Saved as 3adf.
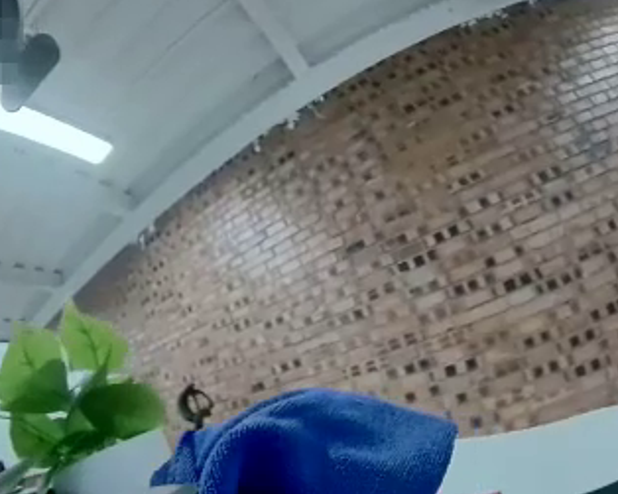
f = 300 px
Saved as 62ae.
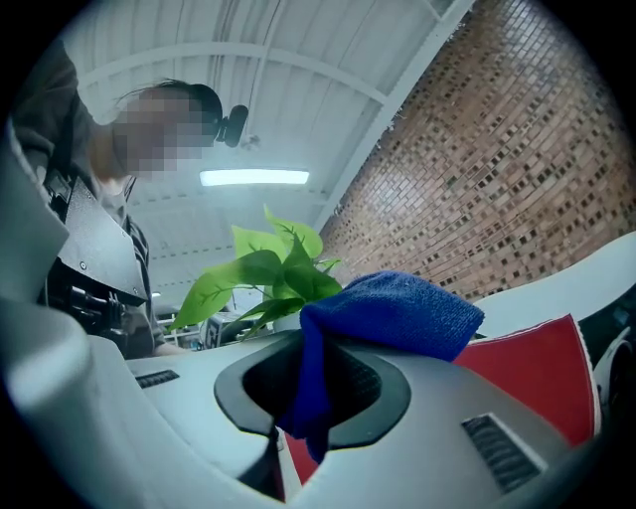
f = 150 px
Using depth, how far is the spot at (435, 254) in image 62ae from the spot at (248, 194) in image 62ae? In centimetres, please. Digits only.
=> 263
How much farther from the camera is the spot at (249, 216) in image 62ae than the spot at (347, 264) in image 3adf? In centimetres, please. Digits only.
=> 106
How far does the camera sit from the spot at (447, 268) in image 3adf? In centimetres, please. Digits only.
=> 144
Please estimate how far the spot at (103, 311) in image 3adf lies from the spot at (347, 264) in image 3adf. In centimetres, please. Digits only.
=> 226
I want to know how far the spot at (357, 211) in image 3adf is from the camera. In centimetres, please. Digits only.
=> 168
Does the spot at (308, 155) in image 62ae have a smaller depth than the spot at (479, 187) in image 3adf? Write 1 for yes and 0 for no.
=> 0
